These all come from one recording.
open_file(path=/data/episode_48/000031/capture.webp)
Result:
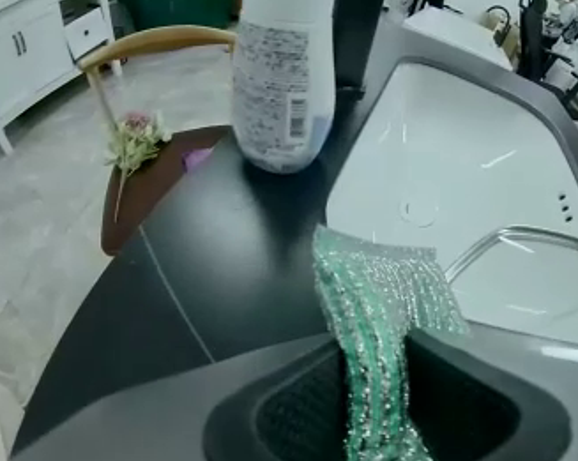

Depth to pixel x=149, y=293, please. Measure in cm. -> 14.7 cm
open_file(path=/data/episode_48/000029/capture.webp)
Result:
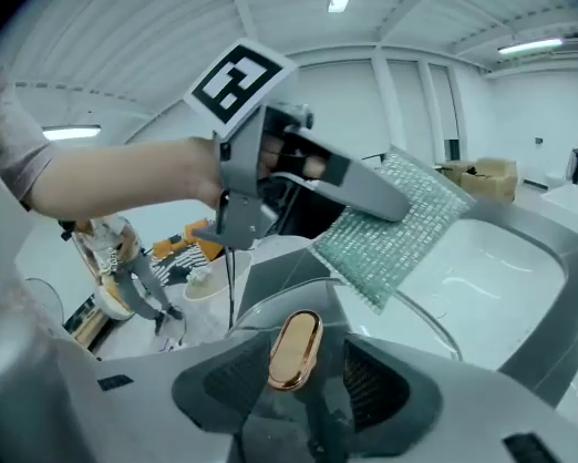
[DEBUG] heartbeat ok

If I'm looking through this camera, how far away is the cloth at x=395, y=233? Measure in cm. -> 12.5 cm
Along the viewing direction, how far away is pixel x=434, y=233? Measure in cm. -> 11.1 cm
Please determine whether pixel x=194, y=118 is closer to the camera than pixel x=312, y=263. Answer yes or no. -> no
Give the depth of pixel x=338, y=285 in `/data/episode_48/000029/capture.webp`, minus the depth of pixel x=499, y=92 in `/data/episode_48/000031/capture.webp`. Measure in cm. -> -9.1 cm
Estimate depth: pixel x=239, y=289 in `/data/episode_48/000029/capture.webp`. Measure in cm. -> 106.9 cm
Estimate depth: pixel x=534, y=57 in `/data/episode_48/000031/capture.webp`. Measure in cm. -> 99.4 cm
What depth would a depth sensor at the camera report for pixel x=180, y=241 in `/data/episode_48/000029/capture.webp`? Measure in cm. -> 294.0 cm
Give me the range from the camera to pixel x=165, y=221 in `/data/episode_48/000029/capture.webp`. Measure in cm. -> 286.2 cm
